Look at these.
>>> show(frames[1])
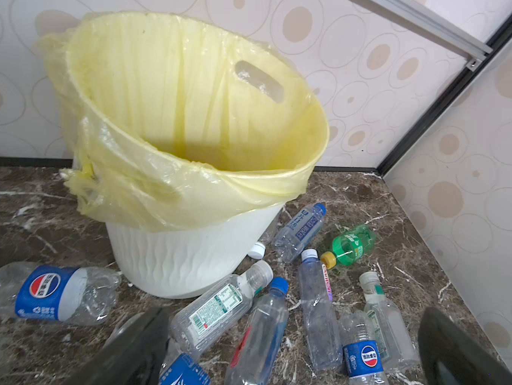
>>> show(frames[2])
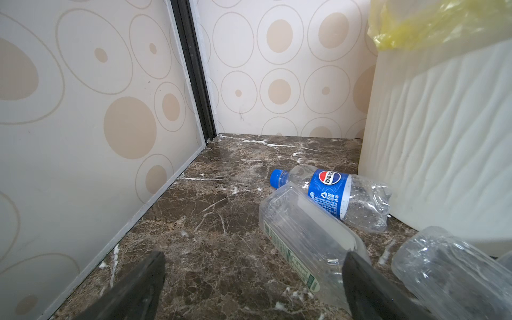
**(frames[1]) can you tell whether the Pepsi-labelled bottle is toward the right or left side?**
left

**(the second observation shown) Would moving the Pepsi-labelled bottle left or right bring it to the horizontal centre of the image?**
left

